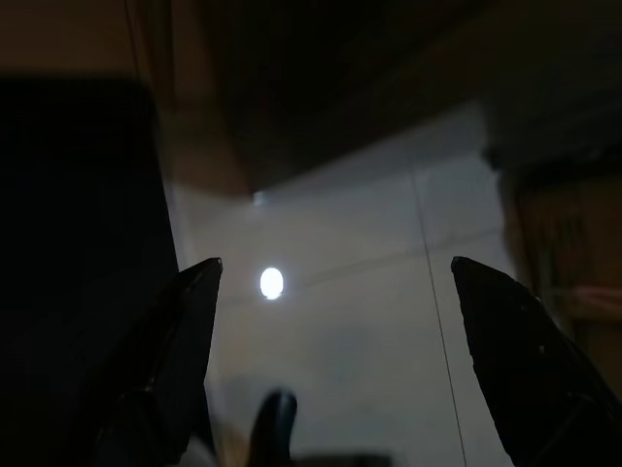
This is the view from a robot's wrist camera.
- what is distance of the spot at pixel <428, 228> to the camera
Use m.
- 0.934 metres.
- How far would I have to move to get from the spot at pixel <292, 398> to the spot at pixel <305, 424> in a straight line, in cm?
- 5.4 centimetres.
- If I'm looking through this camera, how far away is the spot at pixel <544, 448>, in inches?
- 2.8 inches.
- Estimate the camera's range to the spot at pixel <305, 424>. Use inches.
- 28.3 inches.
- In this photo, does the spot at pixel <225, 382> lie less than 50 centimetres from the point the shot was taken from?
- No.
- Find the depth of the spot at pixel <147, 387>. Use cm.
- 6.9 centimetres.
